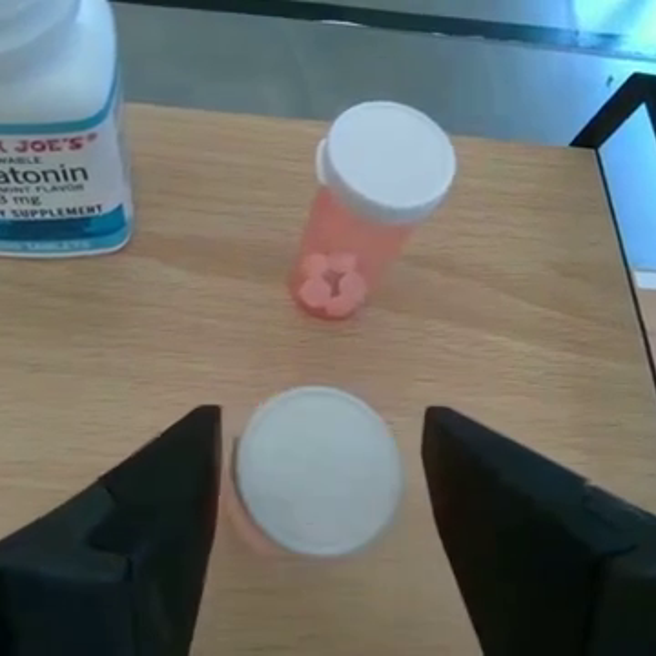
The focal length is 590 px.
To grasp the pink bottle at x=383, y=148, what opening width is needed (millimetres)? 24 millimetres
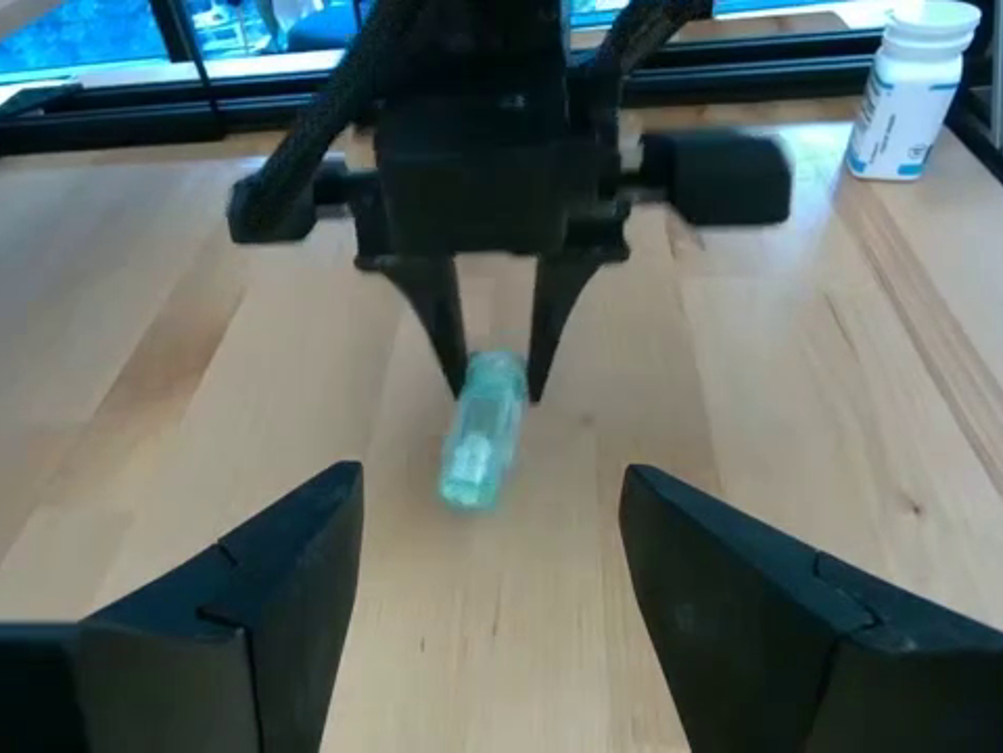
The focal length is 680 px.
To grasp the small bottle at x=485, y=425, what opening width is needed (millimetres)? 26 millimetres
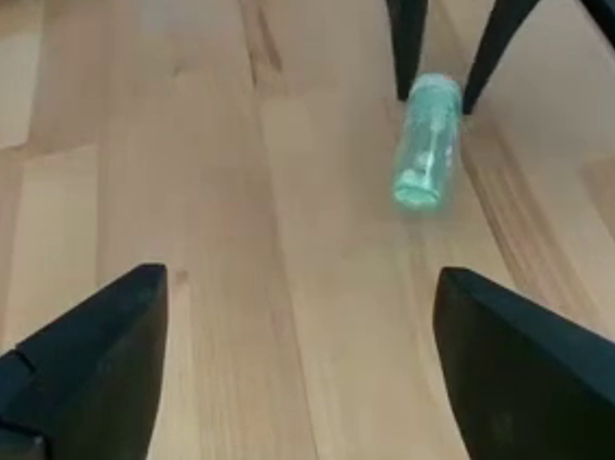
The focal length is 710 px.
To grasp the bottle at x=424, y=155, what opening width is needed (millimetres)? 26 millimetres
